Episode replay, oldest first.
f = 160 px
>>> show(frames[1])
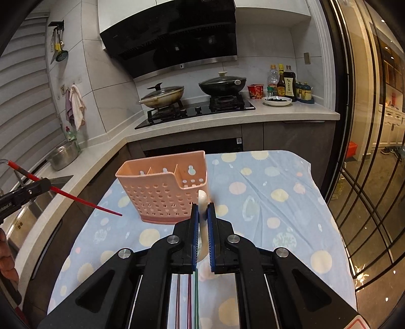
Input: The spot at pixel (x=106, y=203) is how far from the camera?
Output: 447 millimetres
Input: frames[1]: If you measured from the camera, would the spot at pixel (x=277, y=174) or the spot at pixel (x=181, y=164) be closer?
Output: the spot at pixel (x=181, y=164)
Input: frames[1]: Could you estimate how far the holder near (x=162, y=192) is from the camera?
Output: 295 millimetres
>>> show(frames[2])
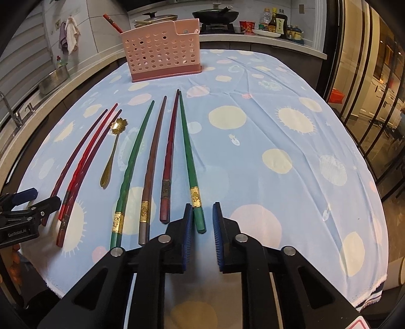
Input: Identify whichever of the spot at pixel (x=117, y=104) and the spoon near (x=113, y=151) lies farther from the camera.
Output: the spot at pixel (x=117, y=104)
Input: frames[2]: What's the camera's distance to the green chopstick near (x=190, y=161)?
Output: 160 millimetres
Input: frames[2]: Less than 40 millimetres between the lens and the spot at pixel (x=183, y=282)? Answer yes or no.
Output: no
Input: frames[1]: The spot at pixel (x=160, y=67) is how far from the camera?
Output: 1050 millimetres
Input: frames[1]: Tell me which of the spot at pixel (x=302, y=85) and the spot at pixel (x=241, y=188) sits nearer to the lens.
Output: the spot at pixel (x=241, y=188)
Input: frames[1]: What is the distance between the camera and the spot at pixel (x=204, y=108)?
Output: 992 millimetres
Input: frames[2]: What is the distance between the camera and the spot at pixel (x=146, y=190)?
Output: 141 millimetres
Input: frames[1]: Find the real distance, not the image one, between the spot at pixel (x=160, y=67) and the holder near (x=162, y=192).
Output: 1188 millimetres
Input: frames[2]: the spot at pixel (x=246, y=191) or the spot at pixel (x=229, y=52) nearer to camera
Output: the spot at pixel (x=246, y=191)
